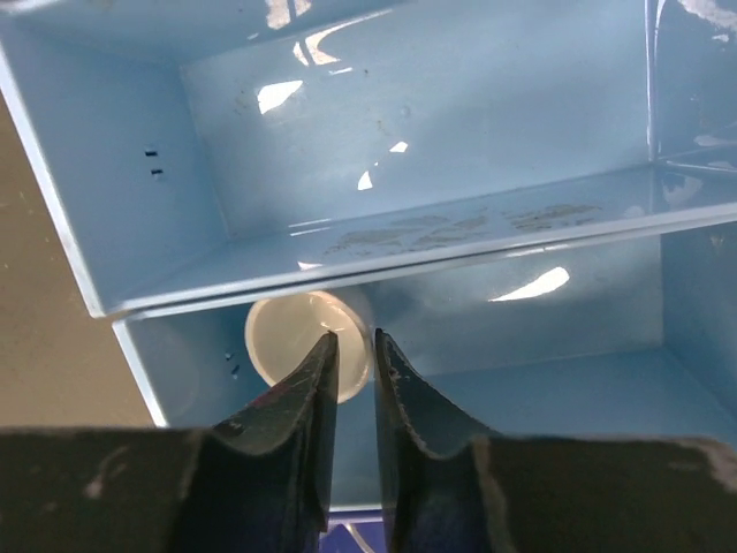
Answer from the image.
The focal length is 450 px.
[request] What's the distance from my viewpoint to pixel (268, 410)? Tell me briefly.
[reply] Estimated at 3.3 inches.
[request] Report the point-to-point distance between pixel (504, 123) and pixel (367, 421). Tell me briefly.
[reply] Somewhere around 4.8 inches.
[request] Please report the distance between the lens and pixel (367, 421). Tell me briefly.
[reply] Estimated at 7.0 inches.
